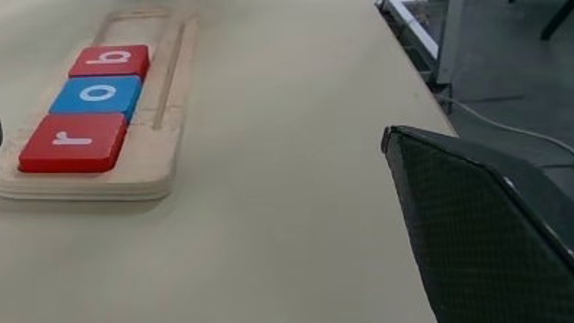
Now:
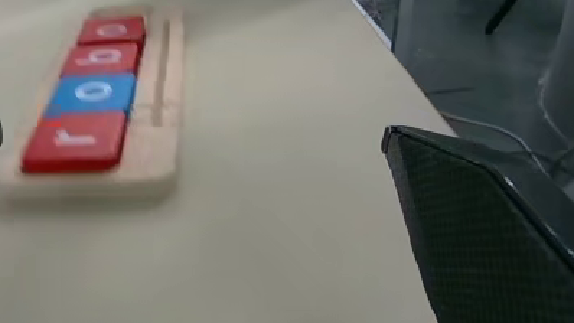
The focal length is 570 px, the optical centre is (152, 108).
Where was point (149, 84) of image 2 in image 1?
[155, 87]
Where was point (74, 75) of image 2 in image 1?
[81, 76]
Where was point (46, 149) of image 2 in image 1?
[45, 150]
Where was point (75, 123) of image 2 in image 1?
[76, 124]
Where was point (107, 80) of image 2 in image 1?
[113, 81]
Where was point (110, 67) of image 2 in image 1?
[117, 68]
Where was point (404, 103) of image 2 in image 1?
[416, 111]
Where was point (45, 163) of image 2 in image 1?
[43, 164]
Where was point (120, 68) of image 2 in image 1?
[127, 70]
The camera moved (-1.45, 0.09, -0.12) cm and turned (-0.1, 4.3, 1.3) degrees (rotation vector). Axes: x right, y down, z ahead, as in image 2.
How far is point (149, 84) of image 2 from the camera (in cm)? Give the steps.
Match in image 1: (155, 87)
Lens distortion: small
With the camera's turn undone = (155, 87) rotated by (0.1, -4.3, -1.3) degrees = (112, 86)
Shift in x = 112 - 149 = -37 px
Pixels from centre = 112 - 152 = -40 px
Depth = (focal length × move right - pixels from centre × move ahead) / shift = (570 × (-1.45) - (-40) × (-0.12)) / (-37) = (-826.5 - 4.8) / (-37) = -831.3 / (-37) = 22.5 cm
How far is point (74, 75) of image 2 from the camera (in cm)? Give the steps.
Match in image 1: (81, 76)
Lens distortion: small
With the camera's turn undone = (81, 76) rotated by (0.1, -4.3, -1.3) degrees = (36, 77)
Shift in x = 36 - 74 = -38 px
Pixels from centre = 36 - 152 = -116 px
Depth = (focal length × move right - pixels from centre × move ahead) / shift = (570 × (-1.45) - (-116) × (-0.12)) / (-38) = (-826.5 - 13.92) / (-38) = -840.42 / (-38) = 22.1 cm
